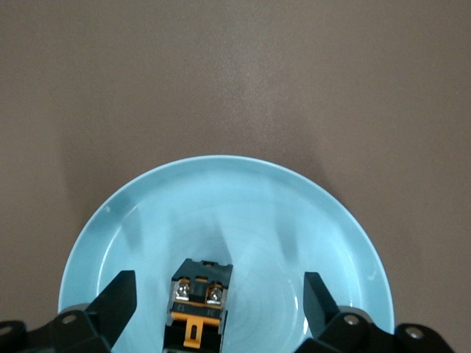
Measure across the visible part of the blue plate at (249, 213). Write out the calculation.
Actual size ≈ 16.8 cm
Edges: (71, 254), (377, 254)
Size in the image = 377 − 71 = 306 px
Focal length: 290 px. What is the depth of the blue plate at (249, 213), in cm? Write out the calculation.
Distance = focal length × actual size / size in the image = 290 × 16.8 / 306 = 15.9 cm
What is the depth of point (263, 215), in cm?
16.8
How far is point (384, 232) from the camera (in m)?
0.169
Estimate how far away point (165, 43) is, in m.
0.171
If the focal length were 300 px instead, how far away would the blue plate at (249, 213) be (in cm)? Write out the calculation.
Distance = focal length × actual size / size in the image = 300 × 16.8 / 306 = 16.5 cm
